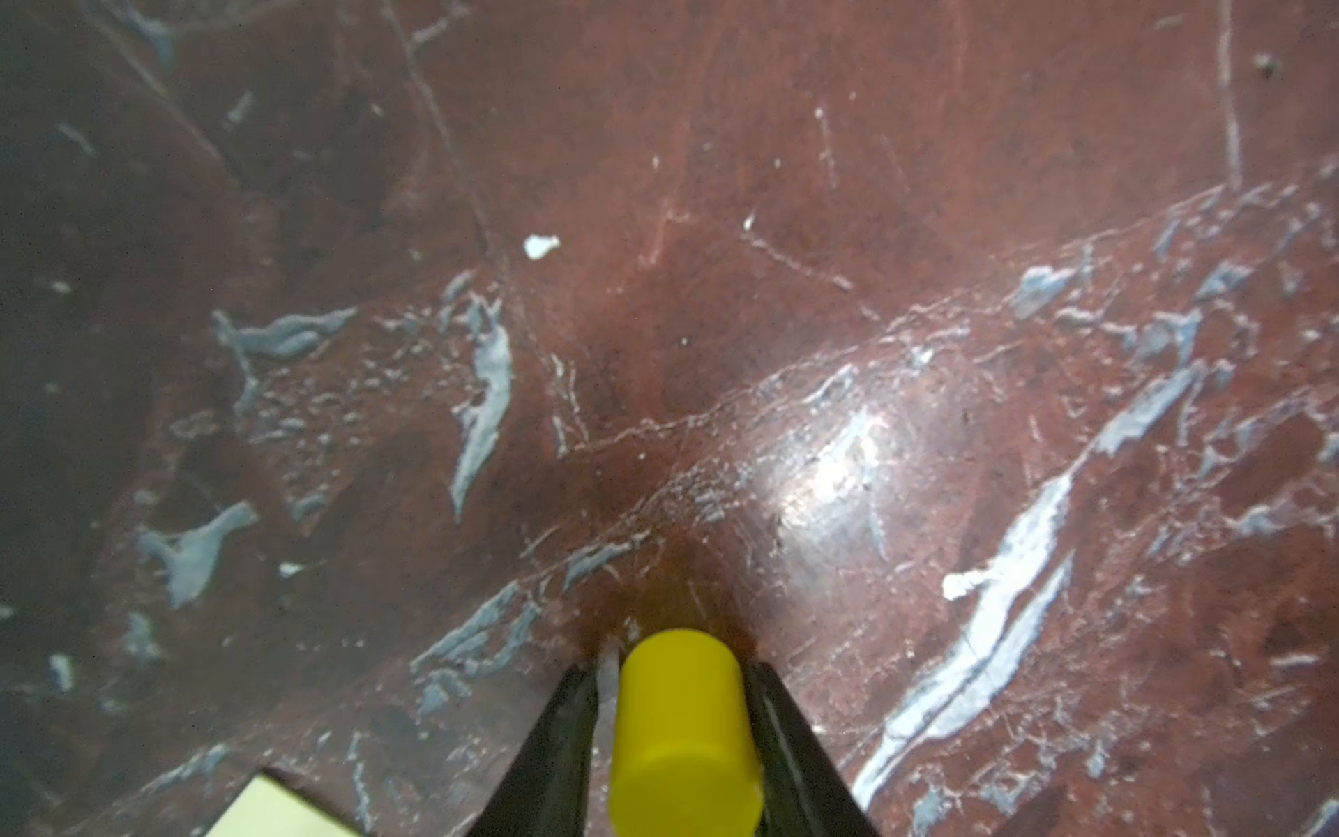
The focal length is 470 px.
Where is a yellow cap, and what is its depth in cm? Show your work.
Location: (685, 780)
Edges: (616, 733), (750, 733)
Size in the image = 750 - 616 = 134 px
Actual size ≈ 2.3 cm
Depth = focal length * actual size / size in the image = 470 * 2.3 / 134 = 8.1 cm
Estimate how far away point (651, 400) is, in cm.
8.5
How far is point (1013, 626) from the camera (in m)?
0.10
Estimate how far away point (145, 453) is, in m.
0.08
